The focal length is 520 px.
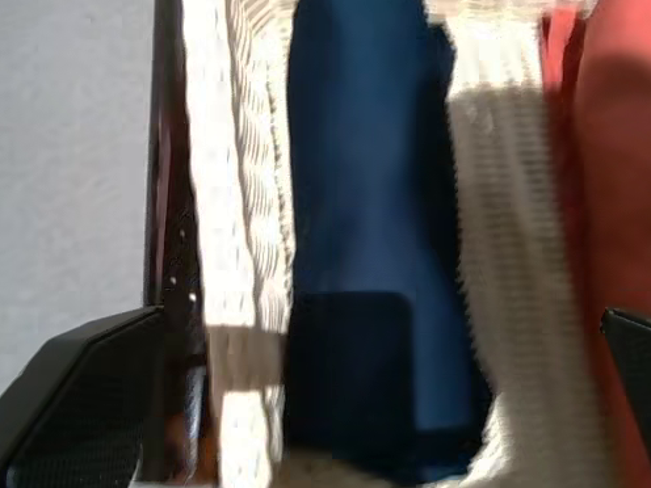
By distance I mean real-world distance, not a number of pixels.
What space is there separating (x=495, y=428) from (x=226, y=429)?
12.5 centimetres

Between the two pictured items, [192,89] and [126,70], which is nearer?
[192,89]

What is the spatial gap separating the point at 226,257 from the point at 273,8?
11.6cm

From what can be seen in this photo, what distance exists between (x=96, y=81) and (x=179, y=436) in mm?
192

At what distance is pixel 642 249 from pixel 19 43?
329 millimetres

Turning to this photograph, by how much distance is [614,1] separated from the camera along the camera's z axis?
23.0 centimetres

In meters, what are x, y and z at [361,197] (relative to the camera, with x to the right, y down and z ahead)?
(0.013, -0.016, 0.186)

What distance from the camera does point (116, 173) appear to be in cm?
26.7

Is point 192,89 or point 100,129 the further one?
point 100,129

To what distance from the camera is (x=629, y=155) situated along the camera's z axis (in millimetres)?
221

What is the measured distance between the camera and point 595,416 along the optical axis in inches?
8.86

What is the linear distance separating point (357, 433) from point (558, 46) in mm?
214

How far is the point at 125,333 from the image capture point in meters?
0.093

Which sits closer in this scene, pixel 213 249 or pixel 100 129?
pixel 213 249

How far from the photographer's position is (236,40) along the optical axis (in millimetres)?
216

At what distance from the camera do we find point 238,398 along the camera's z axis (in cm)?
16.5

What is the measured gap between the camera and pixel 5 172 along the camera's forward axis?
0.267m

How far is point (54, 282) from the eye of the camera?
0.827 feet

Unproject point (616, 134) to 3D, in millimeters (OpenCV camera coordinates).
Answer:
(127, -48, 226)

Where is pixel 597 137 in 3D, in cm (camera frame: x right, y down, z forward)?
(12.3, -4.8, 23.3)

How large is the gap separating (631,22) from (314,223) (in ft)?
0.539
